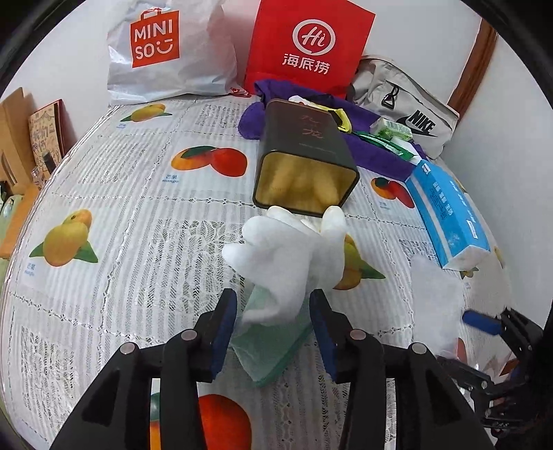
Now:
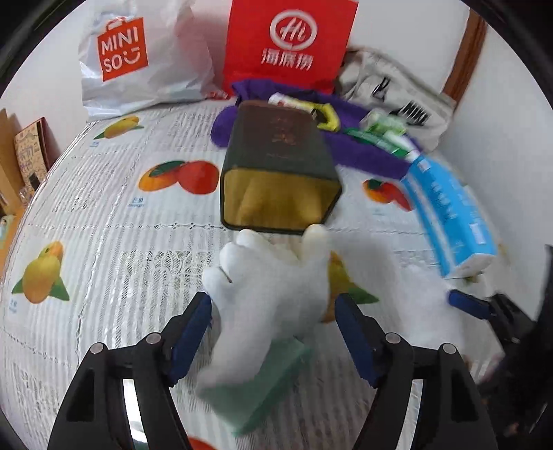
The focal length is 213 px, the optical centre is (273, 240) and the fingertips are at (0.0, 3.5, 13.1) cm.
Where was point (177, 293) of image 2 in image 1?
[212, 257]
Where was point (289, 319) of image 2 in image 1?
[310, 284]
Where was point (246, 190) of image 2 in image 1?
[280, 172]
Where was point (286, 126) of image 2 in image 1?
[312, 122]
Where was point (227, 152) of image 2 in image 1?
[264, 139]
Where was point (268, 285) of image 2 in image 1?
[293, 253]
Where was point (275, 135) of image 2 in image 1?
[304, 129]
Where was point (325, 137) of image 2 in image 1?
[343, 135]
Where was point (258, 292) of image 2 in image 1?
[285, 258]
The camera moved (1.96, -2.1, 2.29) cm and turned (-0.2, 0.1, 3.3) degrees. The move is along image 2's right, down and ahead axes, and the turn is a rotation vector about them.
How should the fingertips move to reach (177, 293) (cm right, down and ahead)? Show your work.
In image 1: (212, 257)
Lens distortion: too large to triangulate
Estimated depth ≈ 12.9 cm
Right of the camera ≈ -6.4 cm
Down from the camera ≈ 3.5 cm
From the fingertips = (right, down, depth) - fingertips = (-6.4, 3.5, 12.9) - (0.0, 3.5, 13.1) = (-6.4, 0.0, -0.2) cm
Between the fingers? no
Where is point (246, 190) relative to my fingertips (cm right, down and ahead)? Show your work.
In image 1: (280, 172)
Lens distortion: small
Without the rotation = (280, 172) rotated by (0.2, -0.1, -3.3) degrees = (276, 171)
Parallax in x = 276 - 246 = 30 px
Pixels from centre = 276 - 273 = 3 px
Depth = (focal length · move right - pixels from centre · move ahead) / parallax = (213 · 1.96 - 3 · 2.29) / 30 = (417.48 - 6.87) / 30 = 410.61 / 30 = 13.7 cm
Right of the camera = (x - centre x) · depth / focal length = (246 - 273) · 13.7 / 213 = -1.7 cm
Down from the camera = (y - centre y) · depth / focal length = (190 - 240) · 13.7 / 213 = -3.2 cm
From the fingertips = (right, down, depth) - fingertips = (-1.7, -3.2, 13.7) - (0.0, 3.5, 13.1) = (-1.7, -6.7, 0.6) cm
Between the fingers? no
